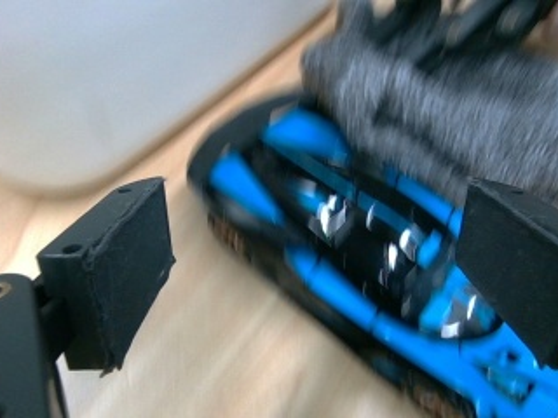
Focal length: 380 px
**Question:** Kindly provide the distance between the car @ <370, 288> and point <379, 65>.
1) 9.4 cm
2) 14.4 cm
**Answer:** 1

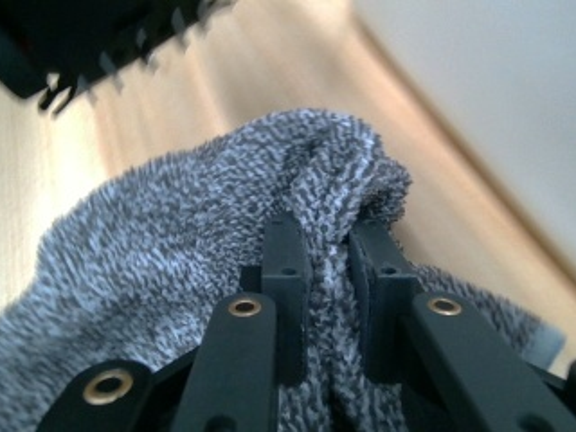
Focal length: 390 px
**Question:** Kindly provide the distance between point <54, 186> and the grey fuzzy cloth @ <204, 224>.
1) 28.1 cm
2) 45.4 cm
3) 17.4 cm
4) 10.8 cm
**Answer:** 4

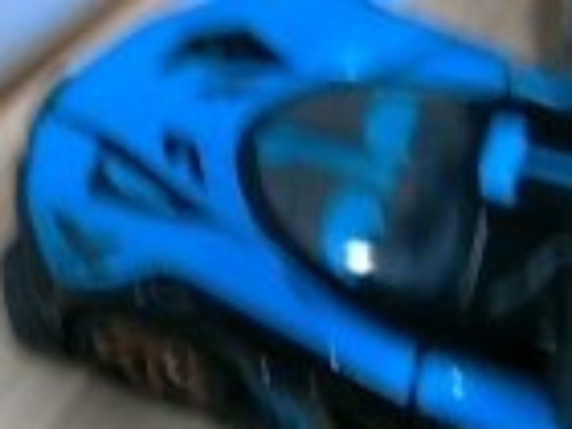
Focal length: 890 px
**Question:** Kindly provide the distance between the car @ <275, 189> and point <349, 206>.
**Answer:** 1.0 cm

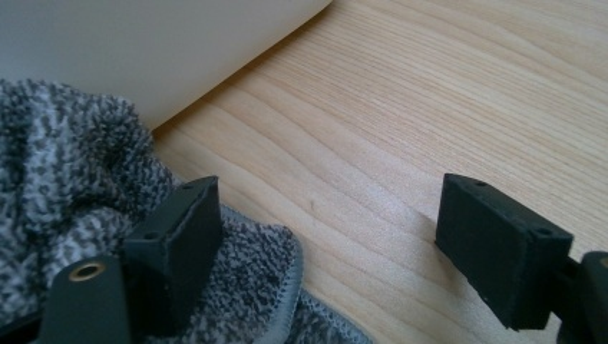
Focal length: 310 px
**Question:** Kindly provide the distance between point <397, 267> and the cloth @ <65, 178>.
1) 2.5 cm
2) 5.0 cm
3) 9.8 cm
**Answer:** 3

